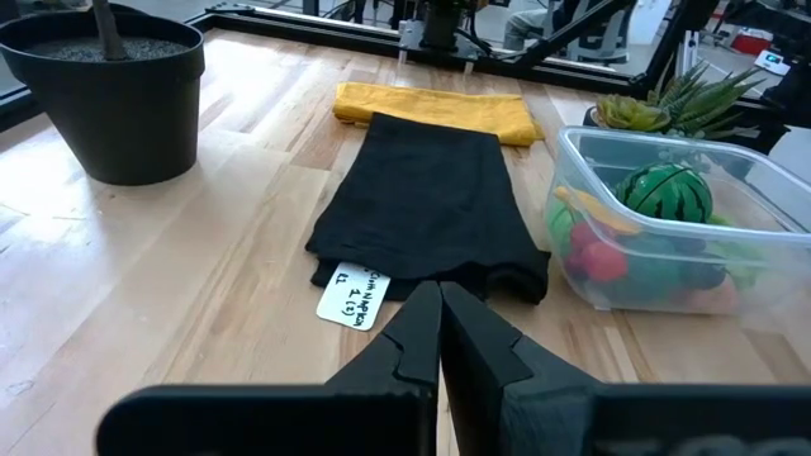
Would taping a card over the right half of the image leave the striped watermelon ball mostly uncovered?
no
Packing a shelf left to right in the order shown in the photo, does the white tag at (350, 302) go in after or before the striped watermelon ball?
before
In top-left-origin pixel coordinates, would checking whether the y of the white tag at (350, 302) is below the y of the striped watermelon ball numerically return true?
no
